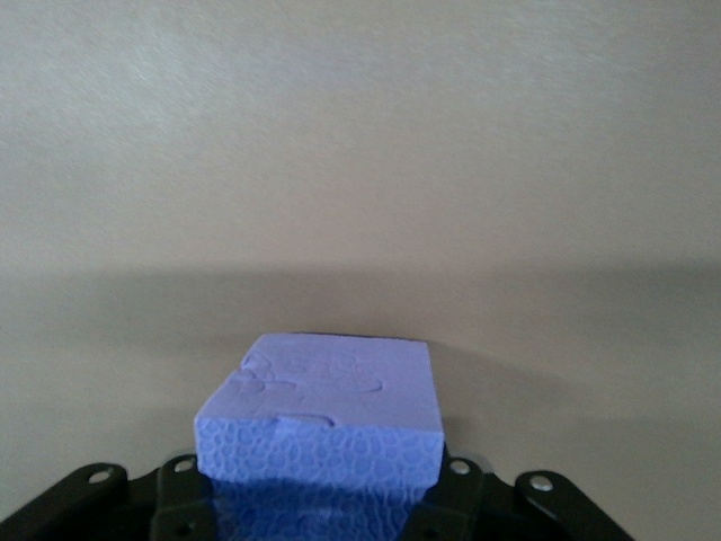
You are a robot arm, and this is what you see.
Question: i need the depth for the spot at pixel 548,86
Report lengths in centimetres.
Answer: Close to 13.7 cm.

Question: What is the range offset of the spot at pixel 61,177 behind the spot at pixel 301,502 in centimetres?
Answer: About 5.6 cm further away.

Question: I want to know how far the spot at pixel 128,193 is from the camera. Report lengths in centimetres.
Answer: It's 15.9 cm away.

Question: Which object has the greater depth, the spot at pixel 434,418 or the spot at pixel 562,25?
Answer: The more distant is the spot at pixel 562,25.

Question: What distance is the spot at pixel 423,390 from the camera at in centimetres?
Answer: Estimated at 12.0 cm.

